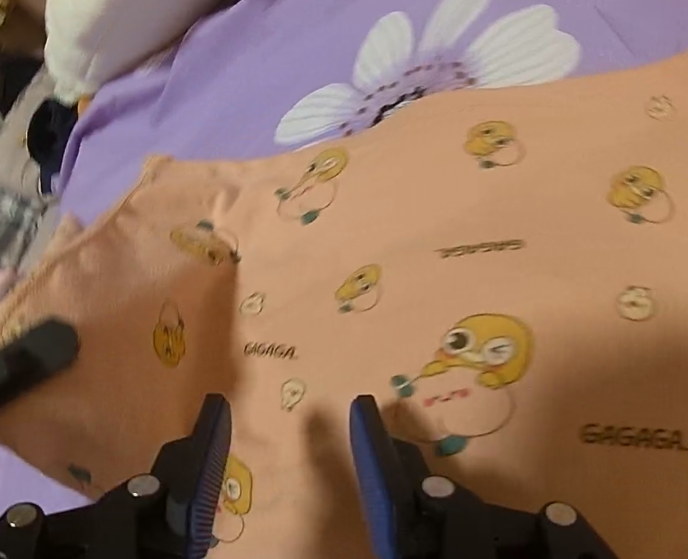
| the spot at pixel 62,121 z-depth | 562 millimetres |
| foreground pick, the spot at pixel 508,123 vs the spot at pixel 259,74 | the spot at pixel 508,123 |
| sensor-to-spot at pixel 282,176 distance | 245 millimetres |
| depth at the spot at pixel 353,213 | 199 millimetres |
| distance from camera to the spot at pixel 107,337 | 143 millimetres |
